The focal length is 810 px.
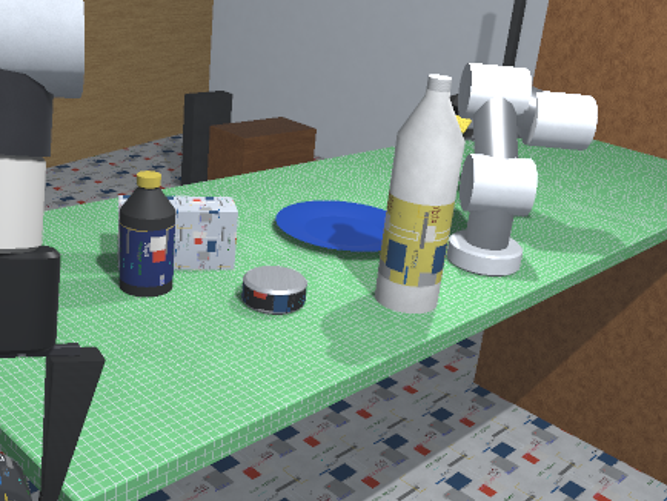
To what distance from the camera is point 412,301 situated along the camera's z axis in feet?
3.56

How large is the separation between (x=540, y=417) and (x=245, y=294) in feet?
5.57

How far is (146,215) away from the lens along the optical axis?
39.88 inches

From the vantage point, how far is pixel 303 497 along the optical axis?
80.87 inches

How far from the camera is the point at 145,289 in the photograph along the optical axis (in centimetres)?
104.9

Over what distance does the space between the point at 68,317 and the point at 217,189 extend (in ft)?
1.77

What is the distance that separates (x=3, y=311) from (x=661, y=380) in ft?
6.82

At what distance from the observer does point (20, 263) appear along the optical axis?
0.46 meters

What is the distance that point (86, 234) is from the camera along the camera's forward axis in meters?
1.22

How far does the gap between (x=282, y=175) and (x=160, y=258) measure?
588 mm

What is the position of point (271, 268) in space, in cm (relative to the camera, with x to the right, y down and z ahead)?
(-8.4, 2.4, 109.6)

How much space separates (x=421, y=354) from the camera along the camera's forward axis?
1.03 meters

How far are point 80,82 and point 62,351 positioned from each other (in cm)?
16.1

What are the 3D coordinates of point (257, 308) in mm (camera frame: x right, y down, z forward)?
(-98, 74, 1043)

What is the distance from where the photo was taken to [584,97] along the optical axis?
1285 mm

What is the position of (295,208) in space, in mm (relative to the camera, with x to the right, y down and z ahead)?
(-65, -72, 1390)

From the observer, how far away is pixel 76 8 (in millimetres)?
434
